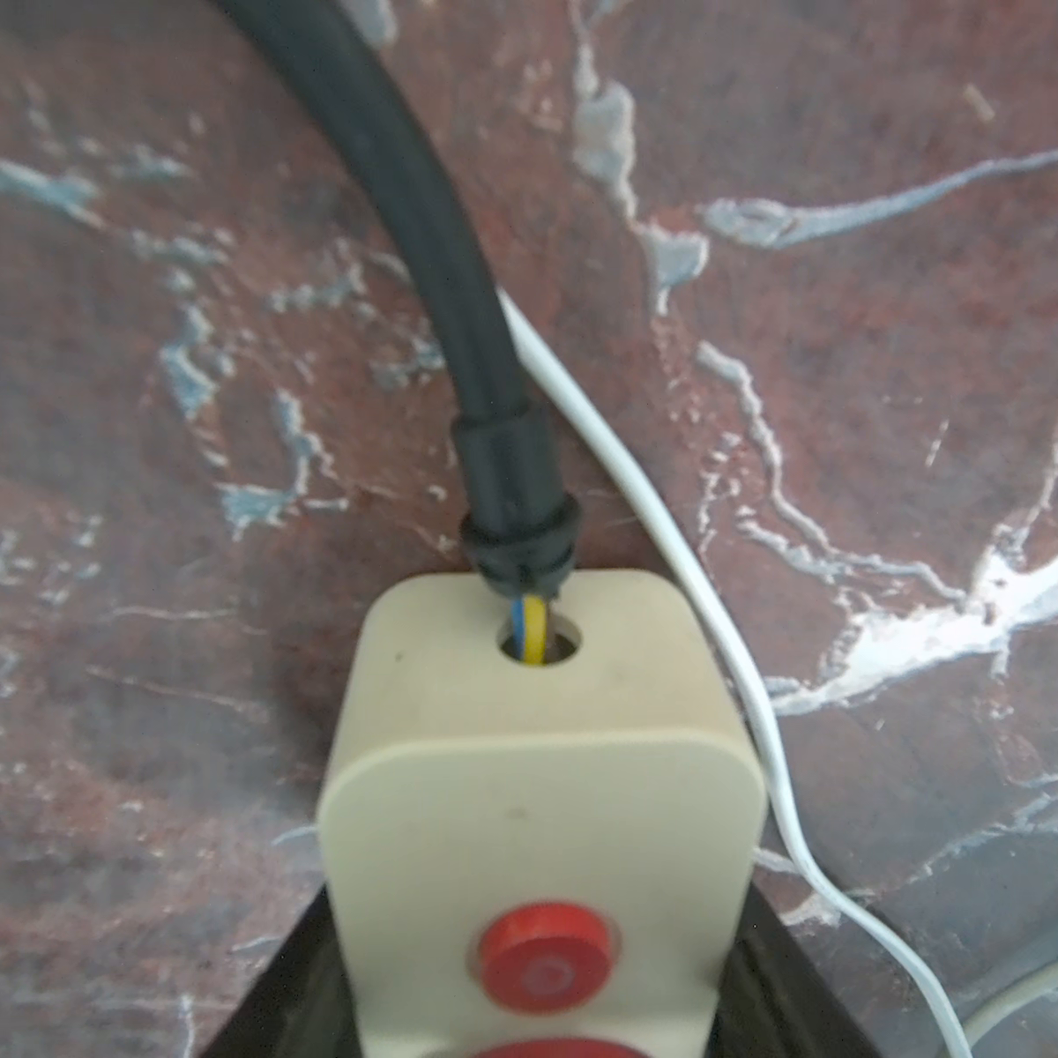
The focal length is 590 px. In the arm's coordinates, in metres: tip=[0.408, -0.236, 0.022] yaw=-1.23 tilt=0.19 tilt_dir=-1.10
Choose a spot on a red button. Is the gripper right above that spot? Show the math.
Red button: at (543, 953)
Spot straight below the gripper: (533, 862)
Error right in the picture ≈ -0.003 m
Error up in the picture ≈ 0.018 m, ignoring height (the point only appears below the landing spot because of the viewpoint)
Picture right, in the arm's axes = (cos(yaw), sin(yaw)) = (cos(-1.23), sin(-1.23)) = (0.334, -0.942)
Picture up, in the arm's axes = (-sin(yaw), cos(yaw)) = (0.942, 0.334)
Move = error right · picture right + error up · picture up = -0.003 · (0.334, -0.942) + 0.018 · (0.942, 0.334) = (0.016, 0.009) m
New position = tip + move = (0.408, -0.236) + (0.016, 0.009) = (0.424, -0.227) m
Distance to move = √(0.016² + 0.009²) = 0.018 m
Lined up (within 0.02 m)? 0.018 < 0.02, so yes
